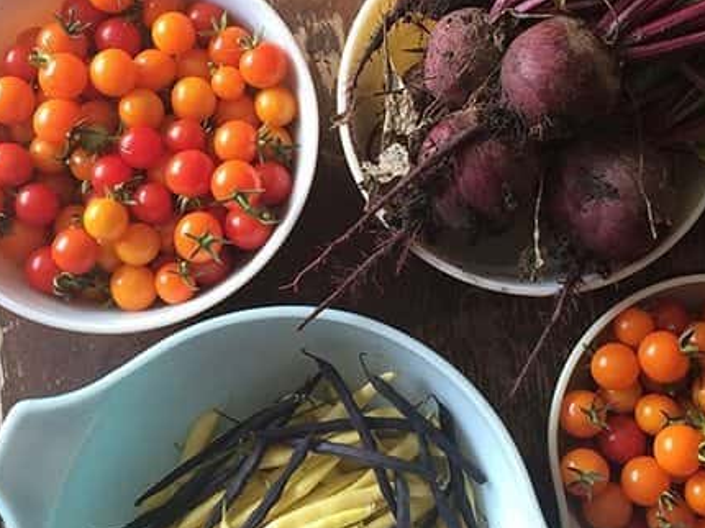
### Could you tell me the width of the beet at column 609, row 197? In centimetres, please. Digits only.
6.4

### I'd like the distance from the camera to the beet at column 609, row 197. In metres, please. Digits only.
0.847

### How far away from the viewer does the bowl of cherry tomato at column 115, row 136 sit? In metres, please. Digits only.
0.904

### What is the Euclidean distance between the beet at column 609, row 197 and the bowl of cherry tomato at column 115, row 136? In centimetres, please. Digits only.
26.4

